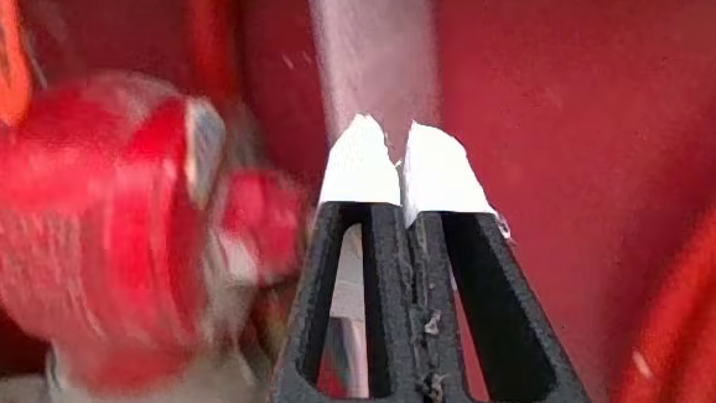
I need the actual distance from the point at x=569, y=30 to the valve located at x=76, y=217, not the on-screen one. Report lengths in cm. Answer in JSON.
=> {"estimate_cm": 19.8}
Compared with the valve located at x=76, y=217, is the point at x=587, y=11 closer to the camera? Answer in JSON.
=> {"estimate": false}
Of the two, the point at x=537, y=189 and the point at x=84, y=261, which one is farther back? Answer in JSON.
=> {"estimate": "point at x=537, y=189"}
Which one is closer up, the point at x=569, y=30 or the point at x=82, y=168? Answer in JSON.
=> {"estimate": "point at x=82, y=168"}
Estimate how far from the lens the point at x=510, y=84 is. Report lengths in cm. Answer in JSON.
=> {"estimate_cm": 32.9}
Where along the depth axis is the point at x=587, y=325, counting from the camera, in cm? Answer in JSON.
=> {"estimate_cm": 35.9}
